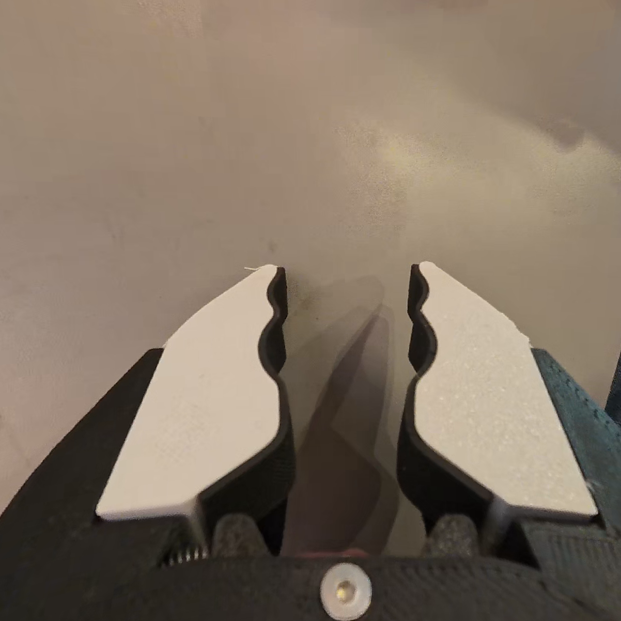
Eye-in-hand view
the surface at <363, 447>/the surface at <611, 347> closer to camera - The surface at <363, 447>.
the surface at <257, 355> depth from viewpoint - 9.1 centimeters.
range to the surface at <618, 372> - 21.3 centimeters.
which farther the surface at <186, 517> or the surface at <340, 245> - The surface at <340, 245>.
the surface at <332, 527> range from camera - 13.8 centimeters.
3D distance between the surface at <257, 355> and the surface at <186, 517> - 3.5 centimeters.
